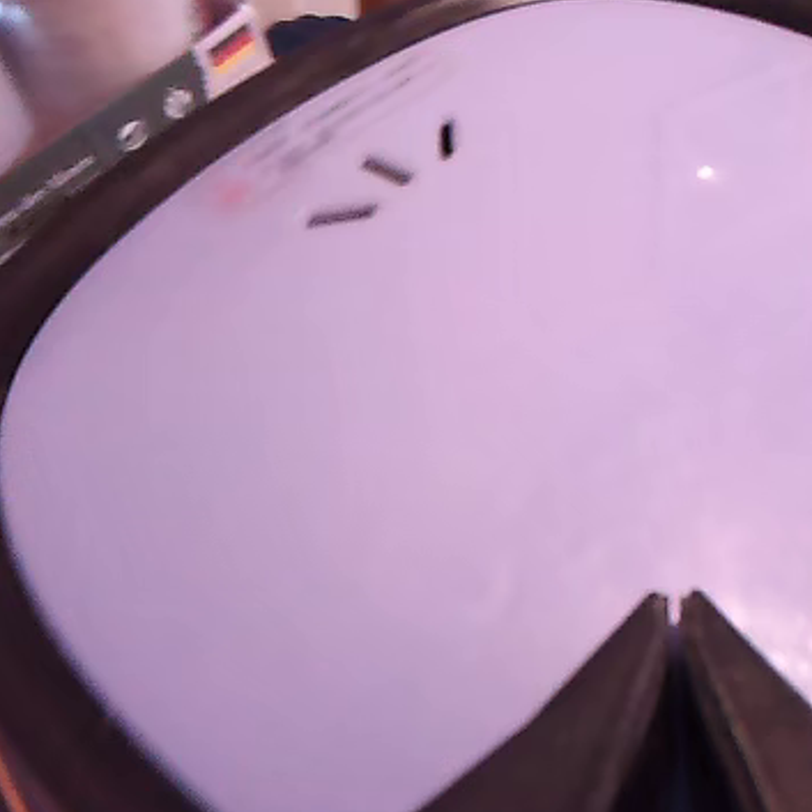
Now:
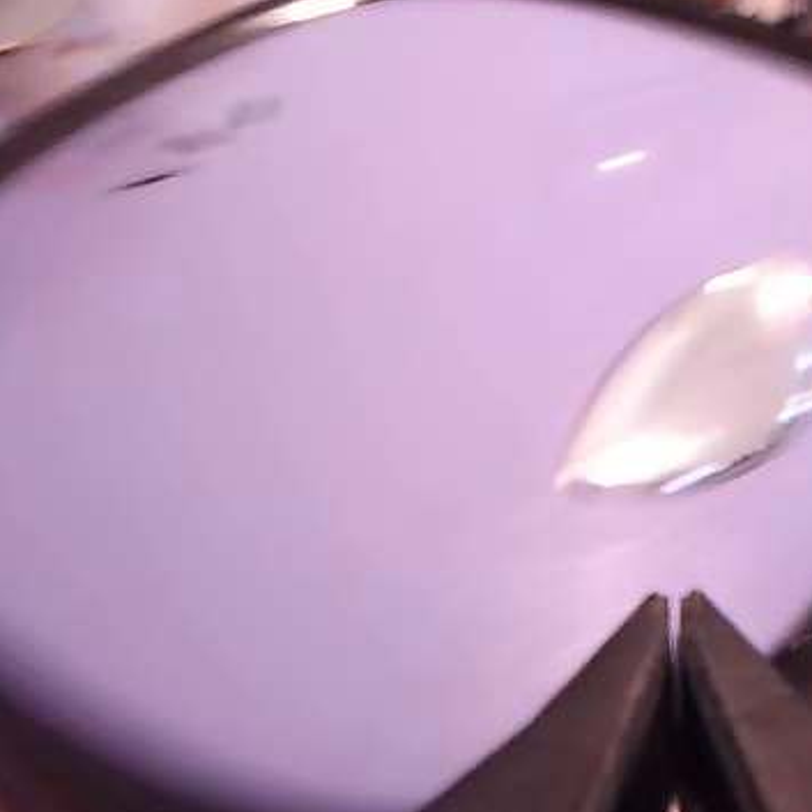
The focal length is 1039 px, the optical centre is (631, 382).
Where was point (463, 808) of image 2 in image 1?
on the gripper
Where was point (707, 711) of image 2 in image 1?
on the gripper
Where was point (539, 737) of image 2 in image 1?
on the gripper
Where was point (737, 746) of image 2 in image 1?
on the gripper
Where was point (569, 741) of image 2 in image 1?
on the gripper
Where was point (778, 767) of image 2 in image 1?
on the gripper
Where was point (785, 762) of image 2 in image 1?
on the gripper
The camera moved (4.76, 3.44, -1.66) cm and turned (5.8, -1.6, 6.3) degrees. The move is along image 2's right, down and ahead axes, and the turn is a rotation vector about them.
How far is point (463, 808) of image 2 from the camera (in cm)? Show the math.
Same point in image 1: it moves with the camera, so can't triangulate
Depth ≈ 8.3 cm
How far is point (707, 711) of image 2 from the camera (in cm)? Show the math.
Same point in image 1: it moves with the camera, so can't triangulate
Depth ≈ 10.2 cm
